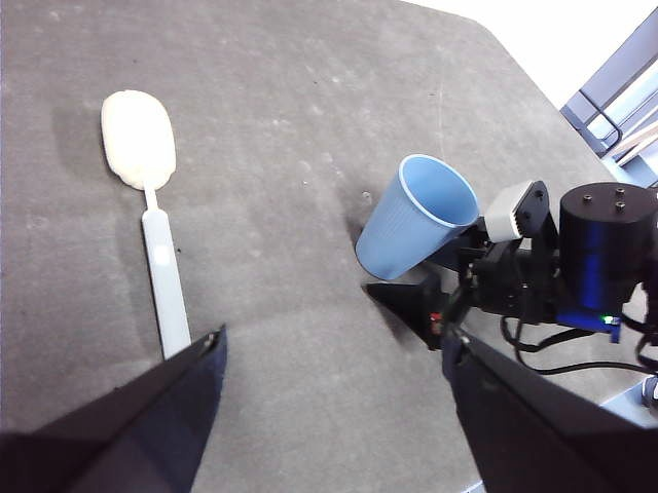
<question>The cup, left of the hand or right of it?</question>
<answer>Right</answer>
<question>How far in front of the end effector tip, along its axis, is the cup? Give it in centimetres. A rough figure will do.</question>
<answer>26 centimetres</answer>
